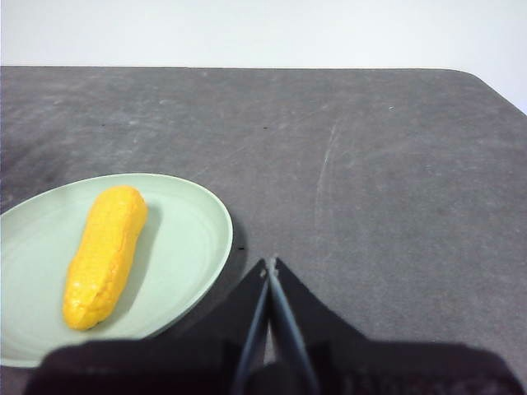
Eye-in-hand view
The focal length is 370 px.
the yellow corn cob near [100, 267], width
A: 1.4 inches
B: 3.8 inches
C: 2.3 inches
A
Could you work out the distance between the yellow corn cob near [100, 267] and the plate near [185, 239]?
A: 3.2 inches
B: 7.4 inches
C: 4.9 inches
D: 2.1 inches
A
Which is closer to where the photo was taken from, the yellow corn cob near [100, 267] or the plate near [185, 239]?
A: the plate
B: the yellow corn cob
B
